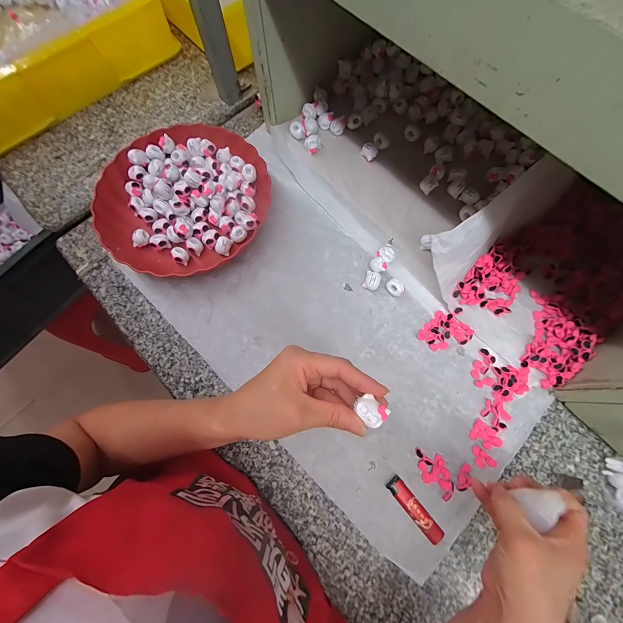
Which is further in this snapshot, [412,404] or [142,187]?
[142,187]

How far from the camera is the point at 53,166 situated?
0.463m

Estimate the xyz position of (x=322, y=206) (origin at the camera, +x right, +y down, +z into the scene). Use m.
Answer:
(0.017, -0.164, 0.442)

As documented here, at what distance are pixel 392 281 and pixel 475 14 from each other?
0.850 ft

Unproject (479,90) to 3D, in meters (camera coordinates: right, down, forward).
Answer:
(0.118, -0.155, 0.199)

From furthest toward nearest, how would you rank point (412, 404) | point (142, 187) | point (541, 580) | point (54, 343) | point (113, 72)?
1. point (54, 343)
2. point (113, 72)
3. point (142, 187)
4. point (412, 404)
5. point (541, 580)

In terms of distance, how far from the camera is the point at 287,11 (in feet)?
1.136

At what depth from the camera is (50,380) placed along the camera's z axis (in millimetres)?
1082

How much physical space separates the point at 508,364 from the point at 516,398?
43 mm

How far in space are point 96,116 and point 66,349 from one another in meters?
0.890

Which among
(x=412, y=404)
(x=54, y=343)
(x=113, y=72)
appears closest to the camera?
(x=412, y=404)

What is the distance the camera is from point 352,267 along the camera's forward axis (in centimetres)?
41.9

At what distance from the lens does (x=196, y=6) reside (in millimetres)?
377

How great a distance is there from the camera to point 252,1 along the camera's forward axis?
314mm

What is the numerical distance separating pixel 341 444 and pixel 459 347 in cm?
20.4

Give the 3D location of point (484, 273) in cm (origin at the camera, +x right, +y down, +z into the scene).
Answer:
(23.0, -5.0, 37.8)

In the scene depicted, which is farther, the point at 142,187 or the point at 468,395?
the point at 142,187

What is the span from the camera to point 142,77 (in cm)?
51.6

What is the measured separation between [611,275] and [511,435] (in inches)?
9.78

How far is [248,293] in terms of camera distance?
16.02 inches

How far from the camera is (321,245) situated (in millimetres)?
429

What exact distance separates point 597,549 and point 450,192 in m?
0.477

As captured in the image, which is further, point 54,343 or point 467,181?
point 54,343
